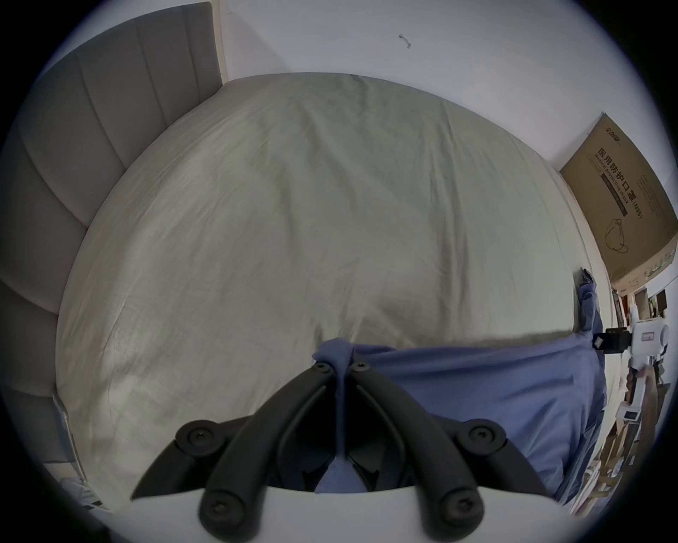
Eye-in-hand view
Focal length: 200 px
I need the actual distance from the point at (286, 128) to the point at (355, 277), not the on-screen one. Answer in a sentence.

The real-world distance between the point at (286, 128) and the point at (355, 277) is approximately 9.7 in.

how far away is the point at (511, 327) from the camera in this shot
Answer in a sentence.

The camera is separated from the point at (511, 327) by 6.0 in.

Depth of the point at (503, 338) from the viewer? Tell me briefly.

The depth at the point at (503, 338) is 5.8 in.

Estimate depth: the point at (458, 224). Answer in a sentence.

Looking through the camera, the point at (458, 224) is about 7.6 in away.

Find the depth of the point at (289, 287). Answer in a sentence.

Along the camera's viewing axis, the point at (289, 287) is 5.9 in out.

How far are the point at (503, 338) and the point at (289, 287) from each other? Answer in a sentence.

The real-world distance between the point at (503, 338) and the point at (289, 287) is approximately 8.1 in.

Could you estimate how far the point at (238, 107) is from the camera? Answer in a sentence.

The photo places the point at (238, 107) at a depth of 11.1 in.

Estimate depth: the point at (286, 128). Answer in a sentence.

The point at (286, 128) lies at roughly 9.4 in from the camera.

